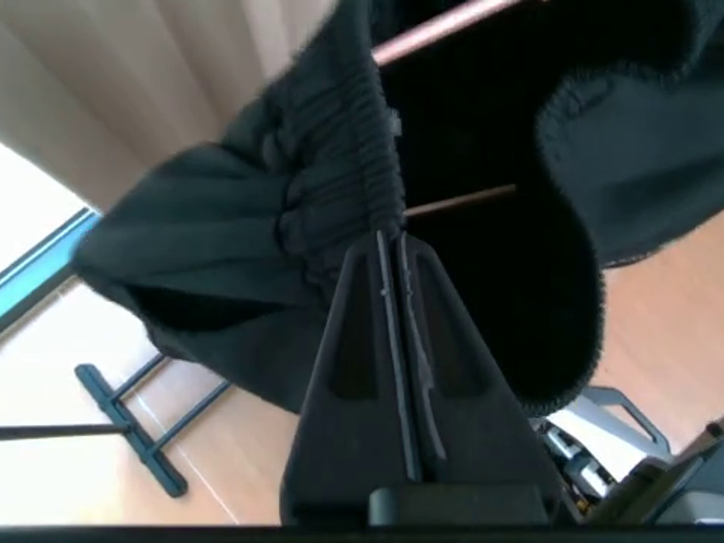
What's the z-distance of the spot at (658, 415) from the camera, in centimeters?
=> 118.0 centimeters
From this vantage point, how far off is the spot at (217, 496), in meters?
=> 1.123 meters
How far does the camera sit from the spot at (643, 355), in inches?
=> 47.8 inches
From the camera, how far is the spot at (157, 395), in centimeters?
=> 118.3 centimeters
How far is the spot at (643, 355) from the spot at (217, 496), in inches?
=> 42.4 inches
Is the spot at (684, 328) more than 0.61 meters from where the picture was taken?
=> Yes
